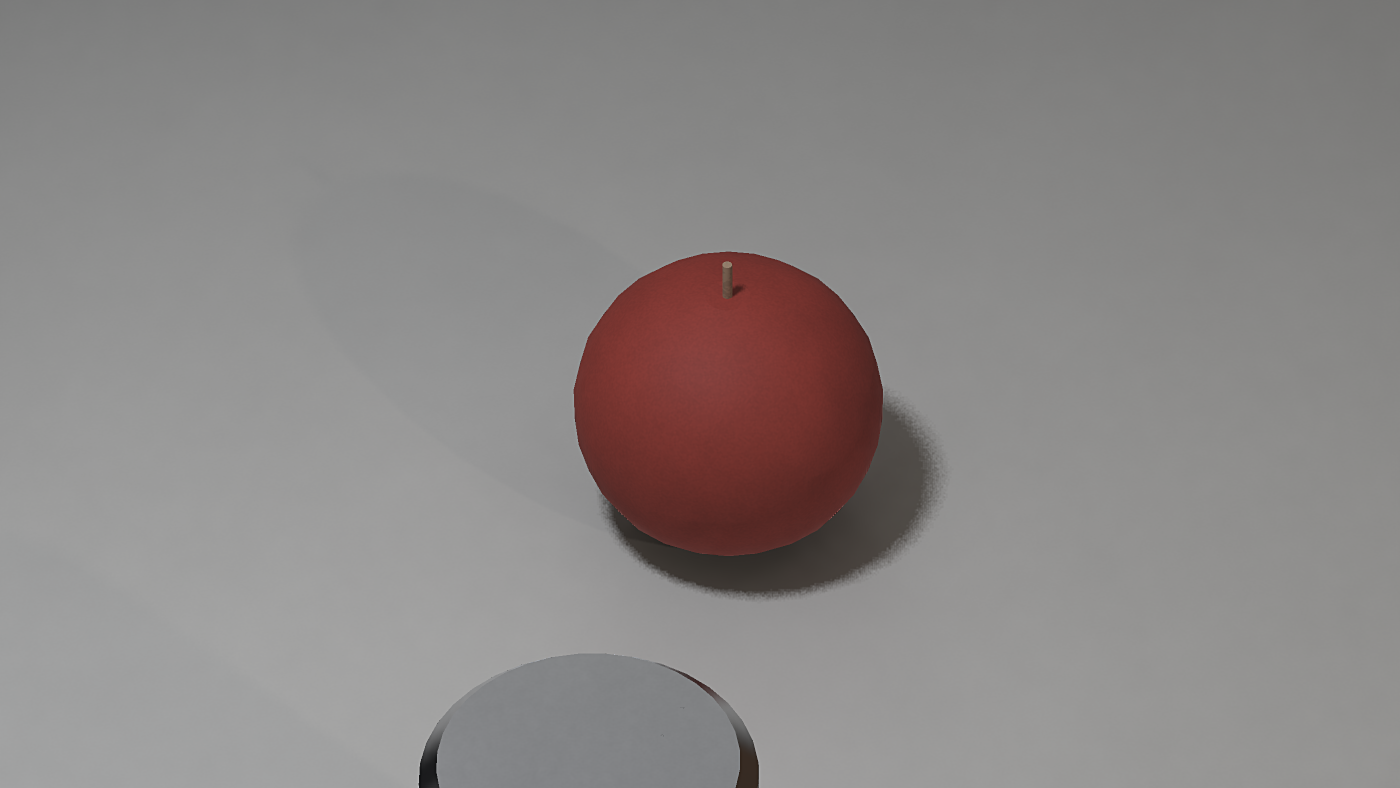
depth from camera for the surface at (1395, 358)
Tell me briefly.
In camera coordinates, the surface at (1395, 358) has a depth of 4.3 ft.

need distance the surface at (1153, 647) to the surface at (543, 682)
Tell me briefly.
The real-world distance between the surface at (1153, 647) and the surface at (543, 682) is approximately 0.7 ft.

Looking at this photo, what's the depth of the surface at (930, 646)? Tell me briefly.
Along the camera's viewing axis, the surface at (930, 646) is 4.1 ft out.

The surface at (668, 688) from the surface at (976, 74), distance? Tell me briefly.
As the crow flies, the surface at (668, 688) to the surface at (976, 74) is 1.3 ft.

